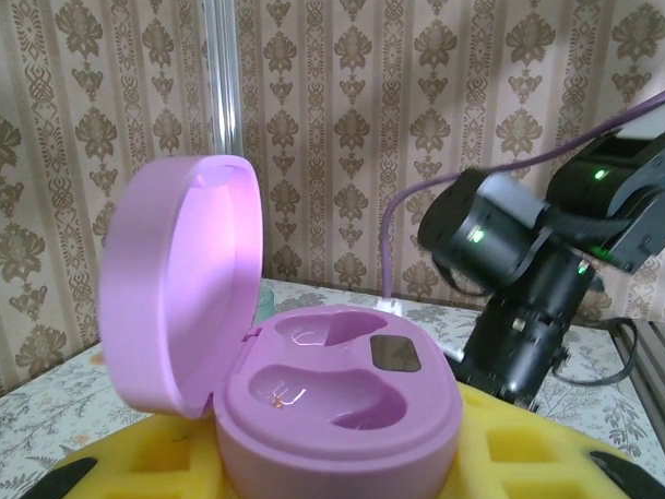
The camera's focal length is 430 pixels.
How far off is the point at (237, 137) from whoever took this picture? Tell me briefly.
Looks like 85.4 centimeters.
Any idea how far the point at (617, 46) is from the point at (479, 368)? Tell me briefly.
57.4 centimeters
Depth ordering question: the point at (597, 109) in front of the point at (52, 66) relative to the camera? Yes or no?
No
